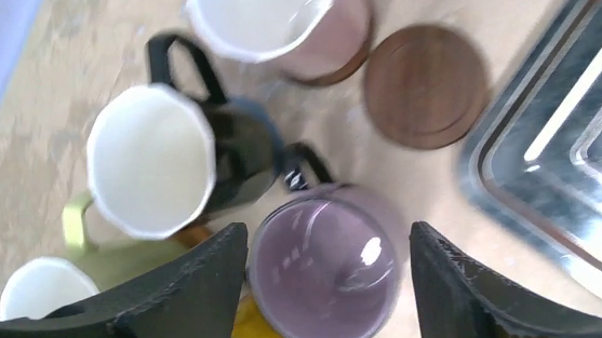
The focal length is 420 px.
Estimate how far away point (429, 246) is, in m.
0.12
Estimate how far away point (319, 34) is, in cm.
21.1
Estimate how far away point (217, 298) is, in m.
0.11
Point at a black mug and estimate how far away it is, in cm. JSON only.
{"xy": [163, 158], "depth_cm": 26.0}
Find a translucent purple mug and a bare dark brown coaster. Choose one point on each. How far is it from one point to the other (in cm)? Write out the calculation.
Translucent purple mug: pixel (324, 271), depth ~ 30.3 cm
Bare dark brown coaster: pixel (425, 85), depth ~ 30.1 cm
Offset in the image plane ~ 15.1 cm
Depth offset = 30.3 - 30.1 = 0.2 cm
Straight-line distance = sqrt(offset in the image plane**2 + depth offset**2) = sqrt(15.1**2 + 0.2**2) = 15.1 cm
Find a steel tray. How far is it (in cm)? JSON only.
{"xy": [584, 148], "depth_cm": 28.3}
